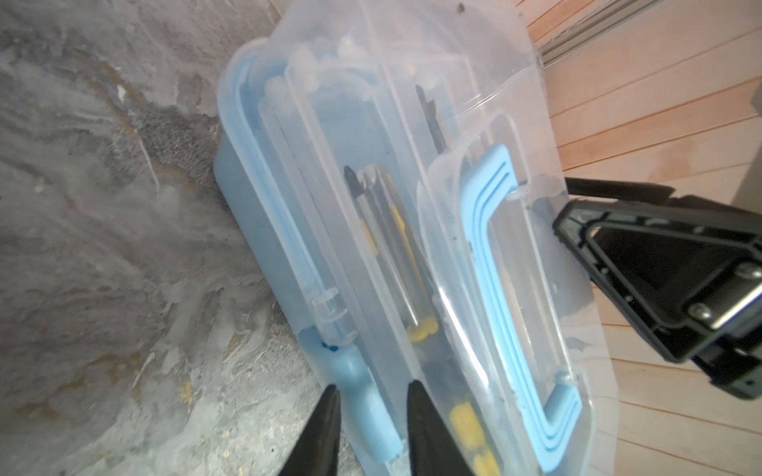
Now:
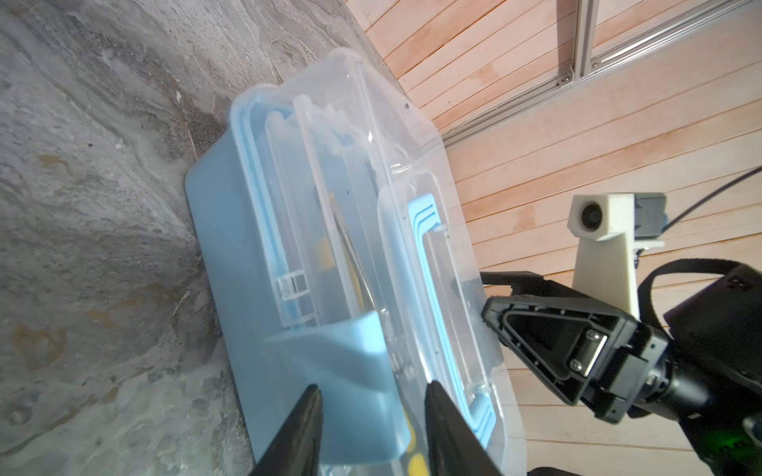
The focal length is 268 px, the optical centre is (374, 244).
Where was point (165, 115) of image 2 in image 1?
[102, 126]
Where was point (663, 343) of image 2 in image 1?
out of view
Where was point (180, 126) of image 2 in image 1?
[126, 137]
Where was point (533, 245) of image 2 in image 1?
hidden
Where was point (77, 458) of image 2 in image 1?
out of view
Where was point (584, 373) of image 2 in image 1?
moved
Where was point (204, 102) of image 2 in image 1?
[161, 91]
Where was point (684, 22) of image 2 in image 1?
out of view
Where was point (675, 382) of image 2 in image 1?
out of view
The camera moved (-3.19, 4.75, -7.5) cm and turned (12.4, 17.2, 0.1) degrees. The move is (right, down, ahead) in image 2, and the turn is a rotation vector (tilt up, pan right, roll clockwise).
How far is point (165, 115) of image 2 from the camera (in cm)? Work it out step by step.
Match in image 1: (102, 126)
Lens distortion: small
Without the rotation = (102, 126) rotated by (-12.4, -17.2, -0.1) degrees = (-97, 152)
Shift in x = -97 - 165 = -262 px
Pixels from centre = -97 - 374 = -471 px
Depth = (focal length * move right - pixels from centre * move ahead) / shift = (268 * (-3.19) - (-471) * (-7.5)) / (-262) = (-854.92 - 3532.5) / (-262) = -4387.42 / (-262) = 16.7 cm
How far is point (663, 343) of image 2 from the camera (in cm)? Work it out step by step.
Match in image 1: out of view, so can't triangulate
Depth by eye ≈ 16.5 cm
